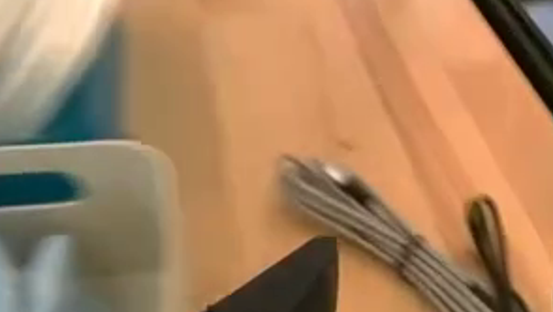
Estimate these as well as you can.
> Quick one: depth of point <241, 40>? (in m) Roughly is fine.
About 0.41 meters.
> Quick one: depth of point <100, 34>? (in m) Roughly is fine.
About 0.30 meters.
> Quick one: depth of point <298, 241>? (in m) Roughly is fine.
About 0.30 meters.
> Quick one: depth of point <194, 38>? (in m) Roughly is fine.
About 0.42 meters.
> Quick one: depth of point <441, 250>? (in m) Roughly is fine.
About 0.28 meters.
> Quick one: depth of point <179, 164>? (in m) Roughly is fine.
About 0.34 meters.
